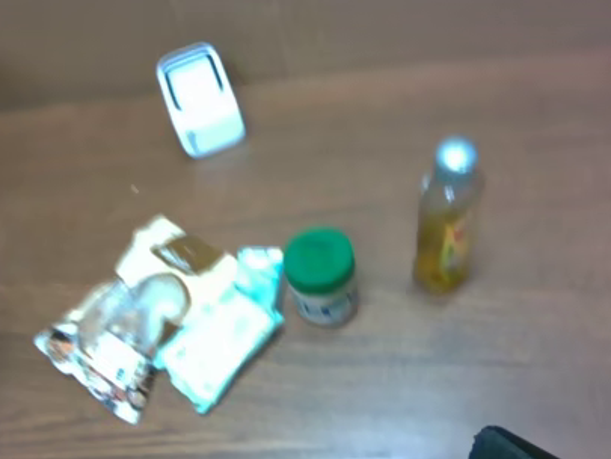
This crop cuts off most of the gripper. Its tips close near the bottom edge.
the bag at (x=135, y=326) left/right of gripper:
left
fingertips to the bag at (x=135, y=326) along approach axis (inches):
15.1
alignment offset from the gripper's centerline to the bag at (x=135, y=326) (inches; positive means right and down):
(-4.4, 8.1)
